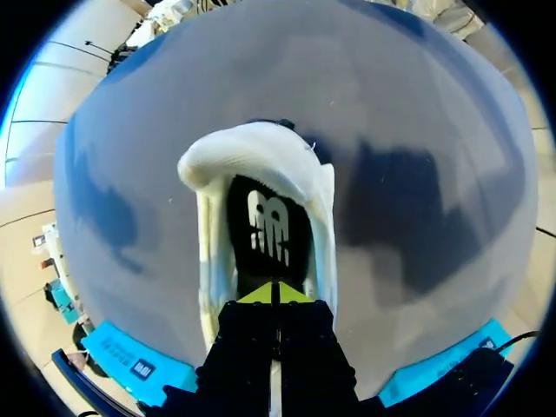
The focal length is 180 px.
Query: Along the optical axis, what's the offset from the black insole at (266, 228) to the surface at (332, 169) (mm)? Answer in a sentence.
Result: Depth-wise, the surface at (332, 169) exceeds the black insole at (266, 228) by 24 millimeters.
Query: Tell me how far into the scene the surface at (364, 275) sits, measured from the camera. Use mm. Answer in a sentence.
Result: As far as I can tell, the surface at (364, 275) is 170 millimeters from the camera.
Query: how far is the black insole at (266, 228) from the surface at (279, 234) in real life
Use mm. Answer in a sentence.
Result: The black insole at (266, 228) lies at a distance from the surface at (279, 234) of about 11 millimeters.
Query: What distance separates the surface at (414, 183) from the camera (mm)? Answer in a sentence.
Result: Seen from the camera, the surface at (414, 183) lies at a depth of 147 millimeters.
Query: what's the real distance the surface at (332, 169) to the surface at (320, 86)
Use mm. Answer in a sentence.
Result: A string stretched from the surface at (332, 169) to the surface at (320, 86) would measure 87 millimeters.
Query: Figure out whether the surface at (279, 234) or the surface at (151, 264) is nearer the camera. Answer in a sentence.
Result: When the surface at (151, 264) and the surface at (279, 234) are compared by distance to the camera, the closer is the surface at (279, 234).
